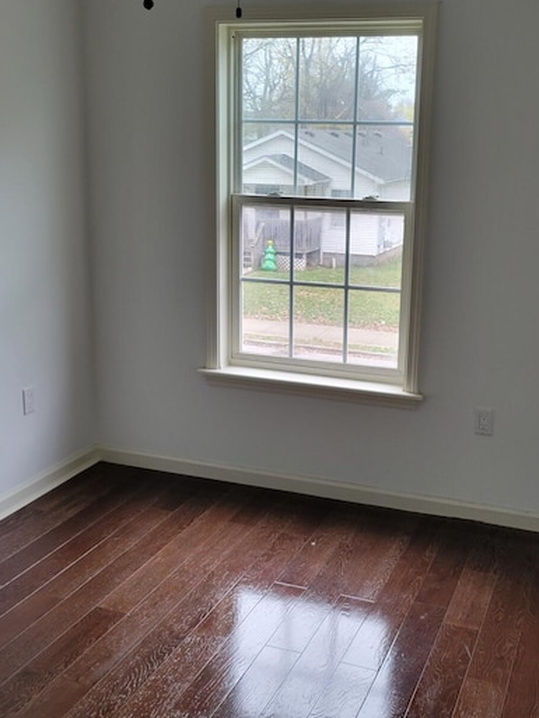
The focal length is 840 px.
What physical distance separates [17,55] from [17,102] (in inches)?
7.5

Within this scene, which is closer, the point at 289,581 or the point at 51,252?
the point at 289,581

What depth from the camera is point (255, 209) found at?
3.84 m

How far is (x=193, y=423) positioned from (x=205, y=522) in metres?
0.61

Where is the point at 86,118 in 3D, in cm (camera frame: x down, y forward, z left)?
(-113, 398, 86)

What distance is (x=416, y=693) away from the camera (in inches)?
98.0

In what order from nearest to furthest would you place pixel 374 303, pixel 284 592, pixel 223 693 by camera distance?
pixel 223 693
pixel 284 592
pixel 374 303

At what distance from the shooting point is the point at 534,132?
10.6ft

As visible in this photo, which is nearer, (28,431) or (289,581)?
(289,581)

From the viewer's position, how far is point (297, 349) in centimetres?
390

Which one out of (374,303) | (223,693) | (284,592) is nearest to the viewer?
(223,693)

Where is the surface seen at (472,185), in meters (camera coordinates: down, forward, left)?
(-0.70, 3.36, -0.82)

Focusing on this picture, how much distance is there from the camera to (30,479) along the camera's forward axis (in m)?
3.87

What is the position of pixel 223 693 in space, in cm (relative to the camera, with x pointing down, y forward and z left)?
(99, 249, 14)

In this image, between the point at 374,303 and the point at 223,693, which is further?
the point at 374,303

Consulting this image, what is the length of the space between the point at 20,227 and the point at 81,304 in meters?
0.58

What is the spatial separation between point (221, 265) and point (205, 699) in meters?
2.01

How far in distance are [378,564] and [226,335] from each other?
4.35 ft

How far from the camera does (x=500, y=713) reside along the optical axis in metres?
2.40

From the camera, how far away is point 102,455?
4.32 metres

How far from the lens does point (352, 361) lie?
150 inches

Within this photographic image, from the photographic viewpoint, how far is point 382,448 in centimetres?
373

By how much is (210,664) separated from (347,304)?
173cm
